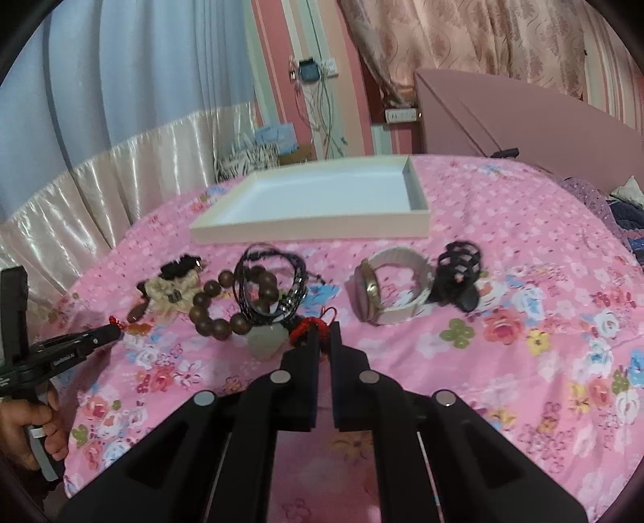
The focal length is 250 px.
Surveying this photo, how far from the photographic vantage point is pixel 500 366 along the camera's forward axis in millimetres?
125

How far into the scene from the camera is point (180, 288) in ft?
0.800

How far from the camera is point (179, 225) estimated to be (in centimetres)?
43.8

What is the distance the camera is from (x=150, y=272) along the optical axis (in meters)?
0.320

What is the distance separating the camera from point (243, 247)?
31.7cm

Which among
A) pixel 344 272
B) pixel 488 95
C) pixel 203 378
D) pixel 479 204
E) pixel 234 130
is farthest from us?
pixel 234 130

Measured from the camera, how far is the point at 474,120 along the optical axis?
2.612ft

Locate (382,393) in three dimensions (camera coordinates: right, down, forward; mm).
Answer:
(18, 39, 66)

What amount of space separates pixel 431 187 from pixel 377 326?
0.276 metres

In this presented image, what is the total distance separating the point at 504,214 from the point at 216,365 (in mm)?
368

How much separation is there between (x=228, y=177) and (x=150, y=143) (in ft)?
1.096

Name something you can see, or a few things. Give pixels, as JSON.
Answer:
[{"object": "tray", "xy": [419, 201]}, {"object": "bead bracelet", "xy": [234, 308]}]

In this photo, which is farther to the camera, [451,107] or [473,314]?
[451,107]

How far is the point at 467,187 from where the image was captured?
330 millimetres

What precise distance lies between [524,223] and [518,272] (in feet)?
0.352

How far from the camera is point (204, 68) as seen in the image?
570 mm

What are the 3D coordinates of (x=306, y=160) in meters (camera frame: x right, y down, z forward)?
(-0.076, -0.489, 1.101)

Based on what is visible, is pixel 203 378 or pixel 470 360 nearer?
pixel 470 360
